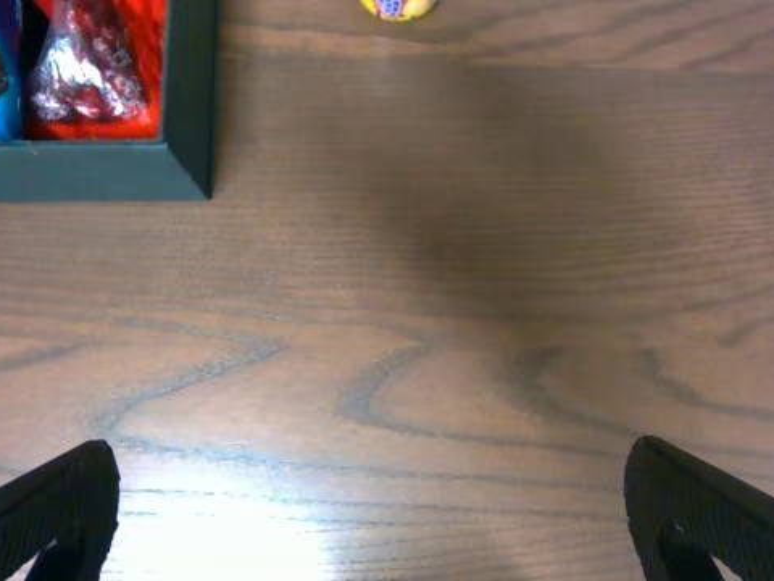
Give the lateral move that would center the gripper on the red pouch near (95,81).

14.3 centimetres to the left.

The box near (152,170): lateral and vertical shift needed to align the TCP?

You'd go 10.7 centimetres to the left and 1.7 centimetres up.

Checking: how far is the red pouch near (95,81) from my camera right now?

Roughly 27.4 centimetres.

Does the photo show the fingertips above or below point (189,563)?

The fingertips appear above point (189,563) in the photo.

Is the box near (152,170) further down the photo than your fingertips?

No.

